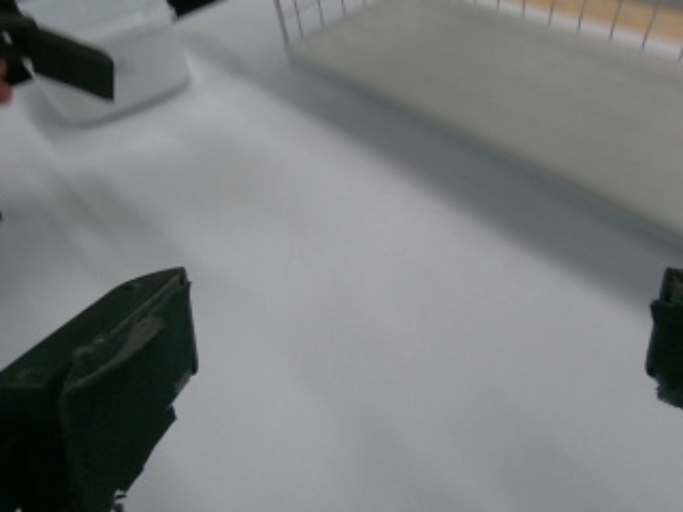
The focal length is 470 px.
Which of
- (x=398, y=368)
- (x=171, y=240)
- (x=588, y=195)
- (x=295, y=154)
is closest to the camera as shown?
(x=398, y=368)

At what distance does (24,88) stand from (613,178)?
1.596 ft

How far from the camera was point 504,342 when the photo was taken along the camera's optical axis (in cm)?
20.7

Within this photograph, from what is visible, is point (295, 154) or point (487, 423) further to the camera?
point (295, 154)

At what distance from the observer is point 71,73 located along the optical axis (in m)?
0.25

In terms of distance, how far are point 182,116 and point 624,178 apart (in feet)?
1.03

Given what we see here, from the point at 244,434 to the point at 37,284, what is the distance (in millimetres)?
163

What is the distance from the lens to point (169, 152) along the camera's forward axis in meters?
0.34

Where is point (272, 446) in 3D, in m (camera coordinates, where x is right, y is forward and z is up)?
(-0.028, 0.196, -0.080)

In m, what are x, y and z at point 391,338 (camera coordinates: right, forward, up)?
(0.024, 0.219, -0.039)

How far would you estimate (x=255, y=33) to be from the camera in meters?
0.45

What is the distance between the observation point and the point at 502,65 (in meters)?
0.33

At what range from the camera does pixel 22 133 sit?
1.275 ft

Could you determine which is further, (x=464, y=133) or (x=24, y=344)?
(x=464, y=133)

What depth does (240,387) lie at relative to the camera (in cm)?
21.5

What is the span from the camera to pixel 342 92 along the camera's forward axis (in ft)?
1.19

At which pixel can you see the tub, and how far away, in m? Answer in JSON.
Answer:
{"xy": [129, 43], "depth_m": 0.352}

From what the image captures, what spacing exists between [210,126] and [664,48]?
1.109ft
